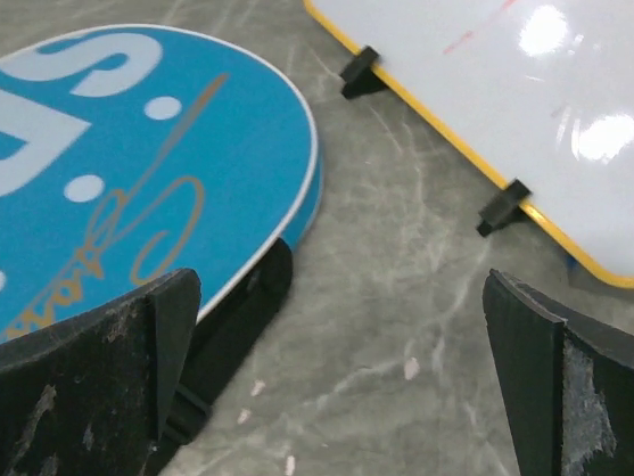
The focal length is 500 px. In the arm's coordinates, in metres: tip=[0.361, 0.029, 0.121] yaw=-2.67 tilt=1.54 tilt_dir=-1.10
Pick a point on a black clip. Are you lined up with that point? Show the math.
Black clip: pixel (363, 83)
Where the gripper would land if it went straight down: (330, 408)
Offset right in the image ≈ 0.015 m
Offset up in the image ≈ 0.237 m
Image right, in the arm's axes = (cos(yaw), sin(yaw)) = (cos(-2.67), sin(-2.67)) = (-0.891, -0.454)
Image up, in the arm's axes = (-sin(yaw), cos(yaw)) = (0.454, -0.891)
Move = offset right × image right + offset up × image up = 0.015 × (-0.891, -0.454) + 0.237 × (0.454, -0.891) = (0.094, -0.218) m
Target = tip + move = (0.361, 0.029) + (0.094, -0.218) = (0.455, -0.189) m
Length of the move = √(0.094² + (-0.218)²) = 0.237 m
Lined up (within 0.02 m)? 0.237 ≥ 0.02, so no
